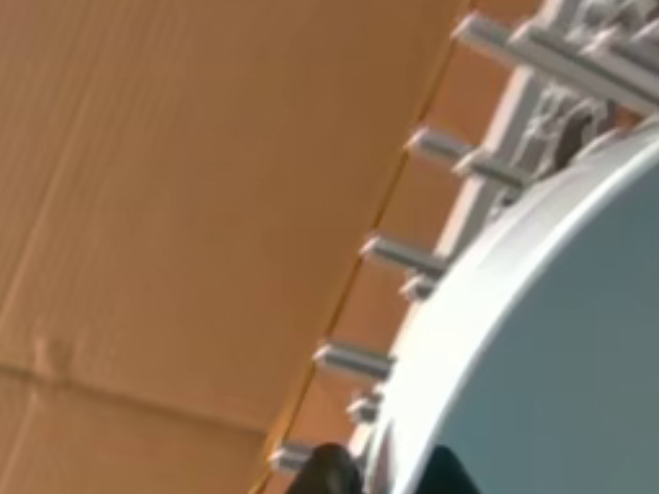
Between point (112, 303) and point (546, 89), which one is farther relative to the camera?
point (112, 303)

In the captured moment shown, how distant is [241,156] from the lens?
1.935ft

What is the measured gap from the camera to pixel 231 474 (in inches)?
25.63

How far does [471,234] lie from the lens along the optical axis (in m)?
0.445

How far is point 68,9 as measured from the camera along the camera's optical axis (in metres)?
0.533

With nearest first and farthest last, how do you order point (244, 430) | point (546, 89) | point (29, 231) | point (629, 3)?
point (629, 3) < point (546, 89) < point (29, 231) < point (244, 430)

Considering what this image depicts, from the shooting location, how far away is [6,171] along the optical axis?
550 millimetres

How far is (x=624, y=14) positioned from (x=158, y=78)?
0.304m

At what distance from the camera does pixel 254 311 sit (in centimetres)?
62.2

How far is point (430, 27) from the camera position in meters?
0.601

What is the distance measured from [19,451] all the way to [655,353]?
56.0cm

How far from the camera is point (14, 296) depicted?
0.572 meters

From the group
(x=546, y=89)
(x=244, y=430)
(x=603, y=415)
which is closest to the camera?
(x=603, y=415)

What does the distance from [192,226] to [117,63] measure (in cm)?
12.1

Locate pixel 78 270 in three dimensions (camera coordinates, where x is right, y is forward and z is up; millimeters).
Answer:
(-169, 580, -15)

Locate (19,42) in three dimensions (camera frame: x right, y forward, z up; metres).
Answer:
(-0.195, 0.530, 0.129)

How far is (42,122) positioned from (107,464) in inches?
9.79

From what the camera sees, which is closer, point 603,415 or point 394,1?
point 603,415

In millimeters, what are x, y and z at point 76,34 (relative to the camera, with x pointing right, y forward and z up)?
(-162, 539, 136)

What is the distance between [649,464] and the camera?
128mm

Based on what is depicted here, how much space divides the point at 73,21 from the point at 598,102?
335mm

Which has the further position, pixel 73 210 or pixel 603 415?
pixel 73 210
